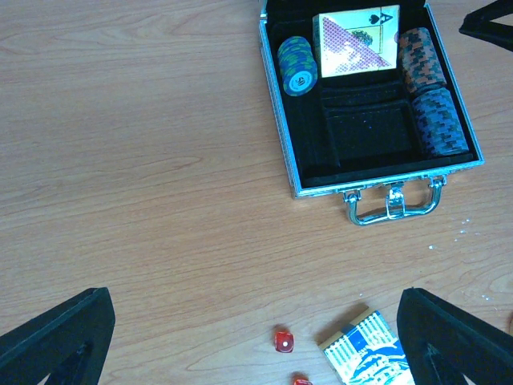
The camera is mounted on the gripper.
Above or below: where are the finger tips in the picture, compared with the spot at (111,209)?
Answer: below
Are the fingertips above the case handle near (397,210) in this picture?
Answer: no
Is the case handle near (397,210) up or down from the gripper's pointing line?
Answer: down
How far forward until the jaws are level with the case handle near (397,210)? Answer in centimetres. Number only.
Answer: 22.0
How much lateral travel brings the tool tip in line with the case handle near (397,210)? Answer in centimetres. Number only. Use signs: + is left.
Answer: -15.0
